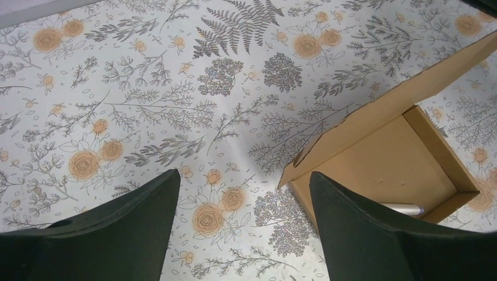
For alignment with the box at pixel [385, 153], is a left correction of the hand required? no
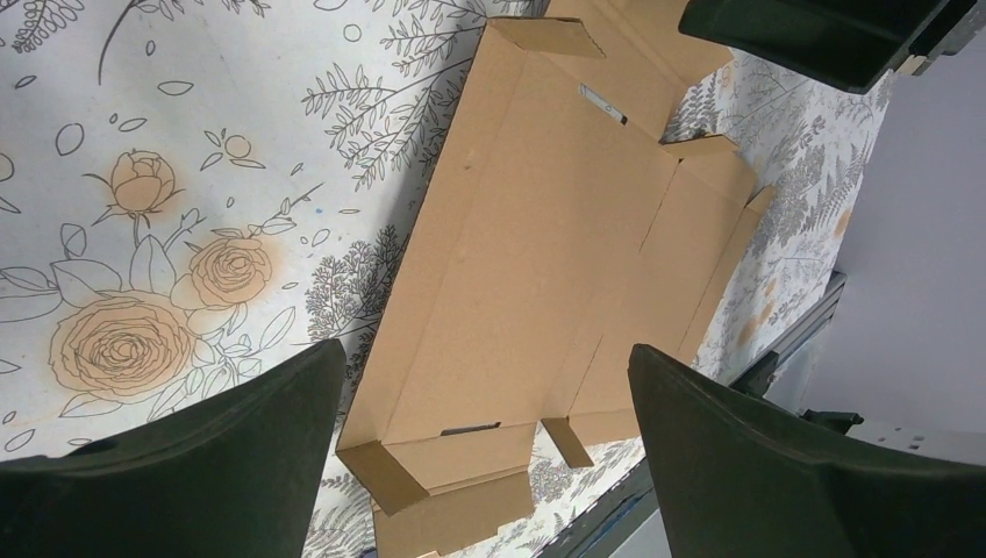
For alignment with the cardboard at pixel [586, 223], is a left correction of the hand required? no
